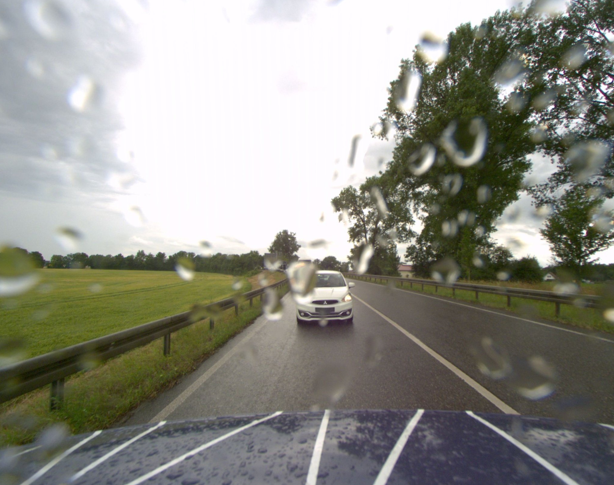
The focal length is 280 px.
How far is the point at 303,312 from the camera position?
7.16 meters

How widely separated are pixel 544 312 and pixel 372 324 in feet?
20.9

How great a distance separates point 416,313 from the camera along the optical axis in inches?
368

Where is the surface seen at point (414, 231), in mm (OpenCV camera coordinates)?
(24497, -2371, 60363)

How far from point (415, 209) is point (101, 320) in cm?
3352

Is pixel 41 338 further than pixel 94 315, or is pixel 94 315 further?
pixel 94 315

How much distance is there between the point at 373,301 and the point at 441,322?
5.58m

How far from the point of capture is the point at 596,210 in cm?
1327

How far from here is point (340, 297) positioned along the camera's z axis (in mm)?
7647

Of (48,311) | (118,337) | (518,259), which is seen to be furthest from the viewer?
(518,259)

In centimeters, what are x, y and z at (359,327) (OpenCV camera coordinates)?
(150, 238, 738)

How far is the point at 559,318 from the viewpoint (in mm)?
6903

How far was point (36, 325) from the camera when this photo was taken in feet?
47.5

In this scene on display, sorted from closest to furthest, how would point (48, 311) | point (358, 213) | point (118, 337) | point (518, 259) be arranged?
point (118, 337) < point (48, 311) < point (518, 259) < point (358, 213)

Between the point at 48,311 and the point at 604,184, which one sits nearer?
the point at 48,311

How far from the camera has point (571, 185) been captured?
1133 inches

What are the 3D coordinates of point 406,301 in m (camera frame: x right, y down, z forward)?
(4.76, 2.77, 12.43)

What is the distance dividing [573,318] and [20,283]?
66393 mm

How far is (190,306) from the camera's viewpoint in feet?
69.5

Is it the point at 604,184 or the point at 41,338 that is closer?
the point at 41,338

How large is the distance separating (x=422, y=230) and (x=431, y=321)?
5160 centimetres

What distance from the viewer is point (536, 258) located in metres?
42.8

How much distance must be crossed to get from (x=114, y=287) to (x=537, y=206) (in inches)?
2264
